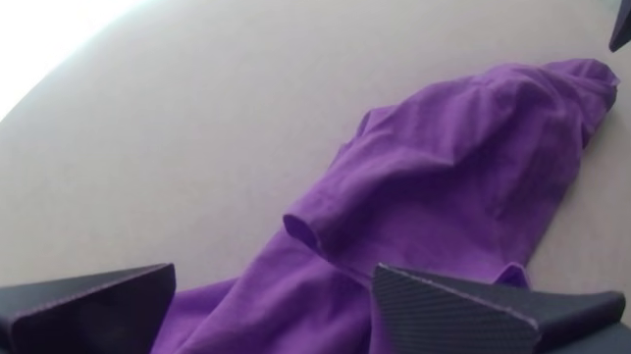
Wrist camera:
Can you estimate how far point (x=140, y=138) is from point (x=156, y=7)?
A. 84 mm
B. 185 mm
B. 185 mm
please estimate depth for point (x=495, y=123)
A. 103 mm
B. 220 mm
B. 220 mm
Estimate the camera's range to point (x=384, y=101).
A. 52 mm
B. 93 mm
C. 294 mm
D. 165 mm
C. 294 mm
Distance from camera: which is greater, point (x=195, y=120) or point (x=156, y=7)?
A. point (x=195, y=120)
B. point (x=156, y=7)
B. point (x=156, y=7)
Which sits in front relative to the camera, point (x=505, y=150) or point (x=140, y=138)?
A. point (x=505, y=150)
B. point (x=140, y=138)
A. point (x=505, y=150)
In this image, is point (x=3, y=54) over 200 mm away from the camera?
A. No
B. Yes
B. Yes
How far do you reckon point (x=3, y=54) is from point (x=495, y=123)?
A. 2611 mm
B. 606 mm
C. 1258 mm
B. 606 mm
